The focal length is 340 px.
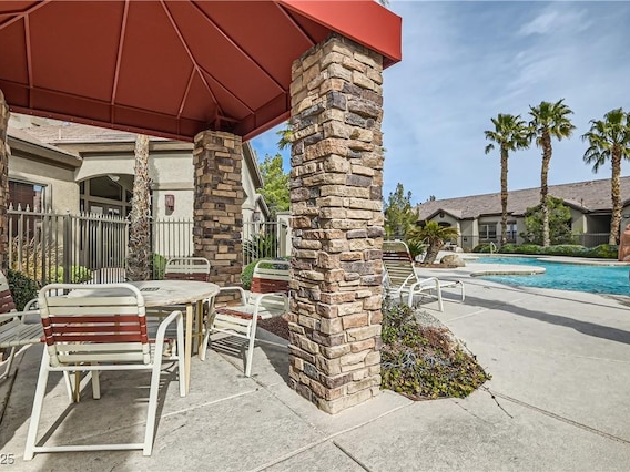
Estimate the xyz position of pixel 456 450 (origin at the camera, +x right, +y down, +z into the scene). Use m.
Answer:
(0.82, 1.25, 1.98)

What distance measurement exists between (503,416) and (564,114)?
81.6 ft

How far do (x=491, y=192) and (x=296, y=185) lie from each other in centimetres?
3533

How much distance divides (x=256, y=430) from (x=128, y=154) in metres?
10.5

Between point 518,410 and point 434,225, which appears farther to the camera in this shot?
point 434,225

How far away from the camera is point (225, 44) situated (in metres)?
3.49

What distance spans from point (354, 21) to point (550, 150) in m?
24.5

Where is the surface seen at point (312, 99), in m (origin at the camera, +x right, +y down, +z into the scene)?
(-0.02, -1.06, 2.61)

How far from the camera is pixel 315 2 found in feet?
7.26

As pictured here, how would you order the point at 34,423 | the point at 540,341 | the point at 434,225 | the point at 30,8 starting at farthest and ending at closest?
the point at 434,225 → the point at 540,341 → the point at 30,8 → the point at 34,423

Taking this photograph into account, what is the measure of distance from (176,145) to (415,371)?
9894 mm

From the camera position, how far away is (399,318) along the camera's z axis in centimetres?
362

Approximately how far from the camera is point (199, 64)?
3959 millimetres

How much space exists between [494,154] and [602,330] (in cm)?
2415

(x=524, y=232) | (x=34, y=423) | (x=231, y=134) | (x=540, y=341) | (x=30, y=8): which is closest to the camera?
(x=34, y=423)

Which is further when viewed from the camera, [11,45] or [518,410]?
[11,45]

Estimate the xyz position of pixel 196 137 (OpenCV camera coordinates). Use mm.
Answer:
(-1899, -1574, 5348)

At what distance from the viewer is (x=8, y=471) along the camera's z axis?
1.74 meters

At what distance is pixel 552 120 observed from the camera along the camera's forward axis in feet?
69.7

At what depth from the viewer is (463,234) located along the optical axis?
101ft

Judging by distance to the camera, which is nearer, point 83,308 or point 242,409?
point 83,308

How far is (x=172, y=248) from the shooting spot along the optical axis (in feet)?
34.4

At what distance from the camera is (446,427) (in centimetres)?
222
